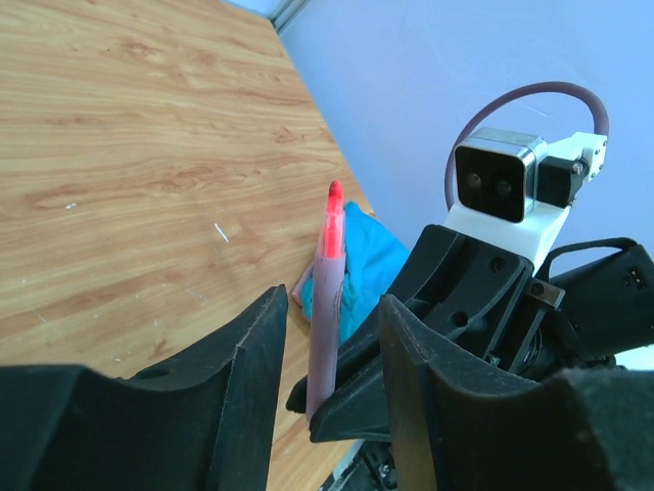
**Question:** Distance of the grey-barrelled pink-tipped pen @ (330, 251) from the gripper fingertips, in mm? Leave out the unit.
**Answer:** 23

